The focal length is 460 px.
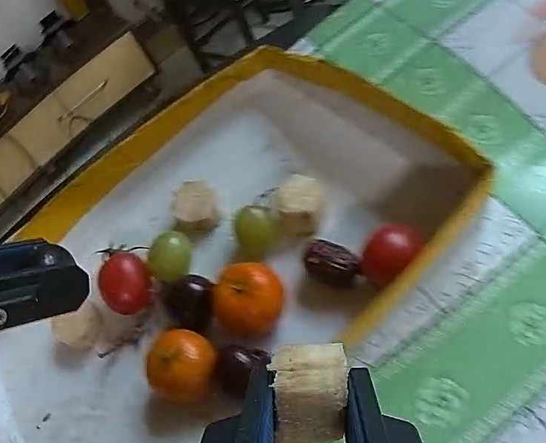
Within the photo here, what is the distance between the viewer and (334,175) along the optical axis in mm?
266

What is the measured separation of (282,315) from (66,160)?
5.554ft

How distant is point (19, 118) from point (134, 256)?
5.058ft

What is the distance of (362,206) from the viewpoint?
0.822 ft

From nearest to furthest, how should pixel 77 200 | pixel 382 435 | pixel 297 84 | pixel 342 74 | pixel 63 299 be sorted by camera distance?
pixel 382 435 → pixel 63 299 → pixel 342 74 → pixel 77 200 → pixel 297 84

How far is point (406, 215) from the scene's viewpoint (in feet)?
0.78

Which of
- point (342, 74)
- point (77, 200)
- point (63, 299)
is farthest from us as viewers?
point (77, 200)

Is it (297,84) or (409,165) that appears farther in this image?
(297,84)

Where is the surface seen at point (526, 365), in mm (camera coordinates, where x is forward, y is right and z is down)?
(178, 115, 64)

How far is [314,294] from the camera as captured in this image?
23.1 cm

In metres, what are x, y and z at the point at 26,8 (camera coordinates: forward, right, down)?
(1.560, -1.020, -0.900)

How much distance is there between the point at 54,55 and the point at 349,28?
1714mm

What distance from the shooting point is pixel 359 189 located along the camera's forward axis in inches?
10.11

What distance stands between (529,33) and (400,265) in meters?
0.20

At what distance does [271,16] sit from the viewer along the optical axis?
74.42 inches

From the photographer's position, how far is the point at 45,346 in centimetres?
26.2

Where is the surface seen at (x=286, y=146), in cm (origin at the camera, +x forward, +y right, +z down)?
(28.8, 0.8, -4.7)

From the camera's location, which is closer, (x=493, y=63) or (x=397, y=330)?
(x=397, y=330)

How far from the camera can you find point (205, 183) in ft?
0.89

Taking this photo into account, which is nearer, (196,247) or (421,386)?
(421,386)

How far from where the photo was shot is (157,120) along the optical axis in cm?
28.8

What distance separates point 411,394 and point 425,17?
254 millimetres

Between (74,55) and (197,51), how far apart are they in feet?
1.59
